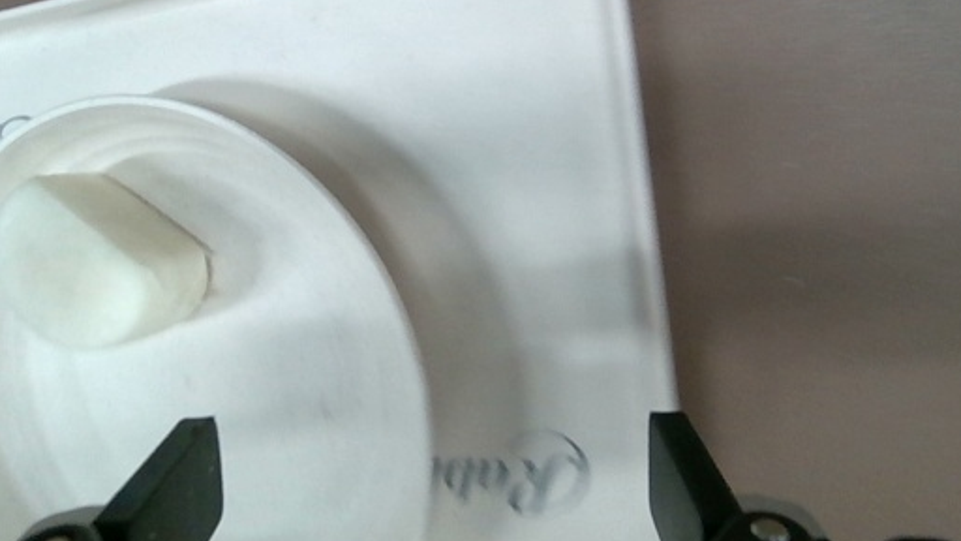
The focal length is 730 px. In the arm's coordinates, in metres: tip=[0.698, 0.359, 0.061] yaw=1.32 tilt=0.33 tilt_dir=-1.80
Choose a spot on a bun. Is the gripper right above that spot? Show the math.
Bun: pixel (102, 262)
Going straight down, the gripper lands at: (514, 330)
Gap right in the image ≈ -0.124 m
Gap up in the image ≈ 0.022 m
Image right, in the arm's axes = (cos(yaw), sin(yaw)) = (cos(1.32), sin(1.32)) = (0.248, 0.969)
Image up, in the arm's axes = (-sin(yaw), cos(yaw)) = (-0.969, 0.248)
Move = gap right × image right + gap up × image up = -0.124 × (0.248, 0.969) + 0.022 × (-0.969, 0.248) = (-0.052, -0.115) m
Target = tip + move = (0.698, 0.359) + (-0.052, -0.115) = (0.646, 0.244) m
Distance to move = √((-0.052)² + (-0.115)²) = 0.126 m
Lined up (within 0.02 m)? 0.126 ≥ 0.02, so no
